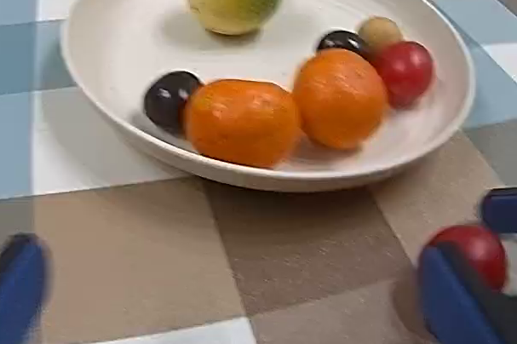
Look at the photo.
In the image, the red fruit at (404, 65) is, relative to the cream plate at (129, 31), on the right.
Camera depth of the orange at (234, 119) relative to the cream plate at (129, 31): closer.
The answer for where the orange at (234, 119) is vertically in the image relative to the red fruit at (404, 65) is down.
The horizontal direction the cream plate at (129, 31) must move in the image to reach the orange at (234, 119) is right.
